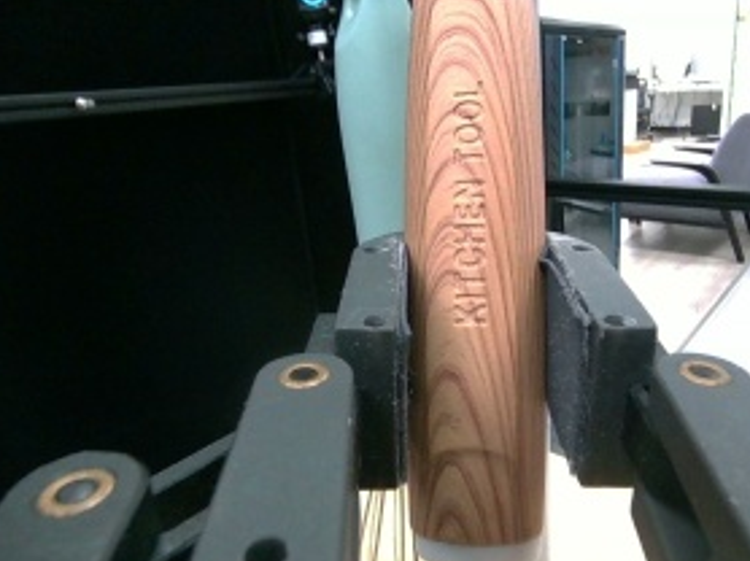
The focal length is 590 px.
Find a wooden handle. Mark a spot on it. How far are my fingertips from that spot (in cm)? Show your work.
Where the fingertips would meet: at (484, 300), depth ~ 11.2 cm
Wooden handle: at (473, 195), depth ~ 9.5 cm
Forward = object depth - fingertip depth = 9.5 - 11.2 = -1.7 cm
Right of the fingertips ~ -0.3 cm
Down from the fingertips ~ -1.8 cm
Distance = sqrt(forward**2 + right**2 + down**2) = sqrt((-1.7)**2 + (-0.3)**2 + (-1.8)**2) = 2.5 cm
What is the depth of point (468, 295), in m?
0.093
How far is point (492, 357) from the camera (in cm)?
9.2
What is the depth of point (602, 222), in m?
1.935
